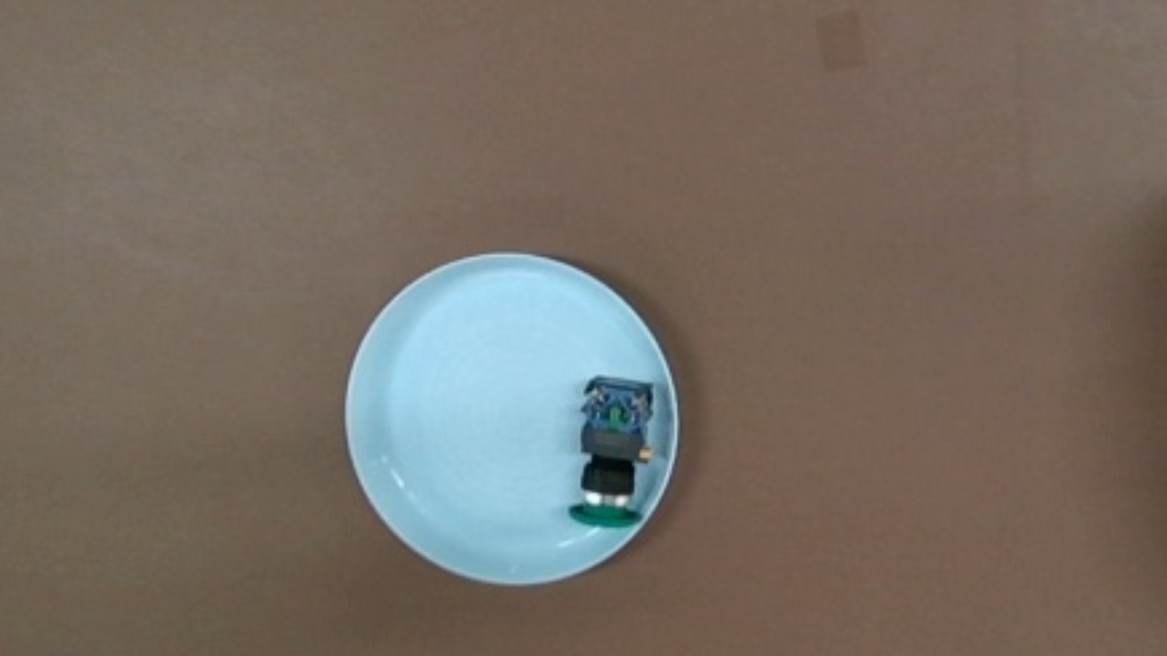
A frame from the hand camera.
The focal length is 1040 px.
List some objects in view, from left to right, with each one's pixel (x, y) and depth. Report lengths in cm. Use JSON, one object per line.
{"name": "light blue plate", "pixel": [464, 419], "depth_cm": 58.6}
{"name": "small toy figure", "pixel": [616, 411], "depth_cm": 55.5}

